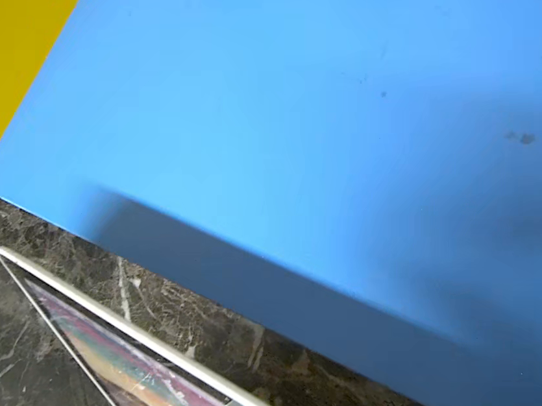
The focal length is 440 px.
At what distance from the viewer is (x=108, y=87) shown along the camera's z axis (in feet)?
0.813

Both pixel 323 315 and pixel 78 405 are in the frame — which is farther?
pixel 78 405

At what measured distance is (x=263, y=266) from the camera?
0.181 m

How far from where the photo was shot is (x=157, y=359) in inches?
5.90

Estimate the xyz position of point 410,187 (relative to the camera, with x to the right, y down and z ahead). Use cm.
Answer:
(5.4, -0.5, 16.1)

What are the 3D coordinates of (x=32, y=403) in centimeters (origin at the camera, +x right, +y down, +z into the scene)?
(-19.6, 15.7, 41.6)

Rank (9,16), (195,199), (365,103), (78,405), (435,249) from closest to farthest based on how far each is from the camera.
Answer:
(435,249) → (365,103) → (195,199) → (9,16) → (78,405)

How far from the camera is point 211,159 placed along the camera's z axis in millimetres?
206

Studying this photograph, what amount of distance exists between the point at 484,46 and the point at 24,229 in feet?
1.522

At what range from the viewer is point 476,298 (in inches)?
5.54

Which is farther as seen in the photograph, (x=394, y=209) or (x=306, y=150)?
(x=306, y=150)

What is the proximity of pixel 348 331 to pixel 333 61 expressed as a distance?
0.351ft

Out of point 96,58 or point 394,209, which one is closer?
point 394,209

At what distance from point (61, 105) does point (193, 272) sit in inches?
5.10

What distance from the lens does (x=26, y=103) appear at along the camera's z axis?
0.273 m

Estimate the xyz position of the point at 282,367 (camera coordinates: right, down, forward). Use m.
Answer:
(0.011, 0.109, 0.320)

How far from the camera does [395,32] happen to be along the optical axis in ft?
0.591

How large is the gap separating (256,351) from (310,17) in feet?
0.744

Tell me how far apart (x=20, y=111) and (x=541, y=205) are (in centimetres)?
27.4

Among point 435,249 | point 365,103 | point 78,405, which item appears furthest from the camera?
point 78,405

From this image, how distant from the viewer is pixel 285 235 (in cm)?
18.0

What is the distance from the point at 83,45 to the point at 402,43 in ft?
0.606

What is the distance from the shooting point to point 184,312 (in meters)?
0.370
